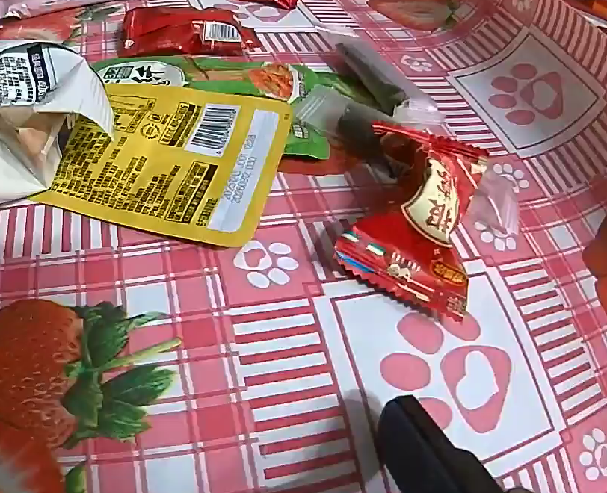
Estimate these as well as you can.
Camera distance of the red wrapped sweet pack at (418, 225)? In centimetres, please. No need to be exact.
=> 14 centimetres
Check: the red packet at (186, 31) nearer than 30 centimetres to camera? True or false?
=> true
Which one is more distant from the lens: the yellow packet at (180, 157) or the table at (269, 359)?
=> the yellow packet
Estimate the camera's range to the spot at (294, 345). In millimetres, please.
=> 124 millimetres
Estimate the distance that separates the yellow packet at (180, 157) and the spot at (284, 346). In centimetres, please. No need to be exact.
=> 7 centimetres
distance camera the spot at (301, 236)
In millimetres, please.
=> 146 millimetres
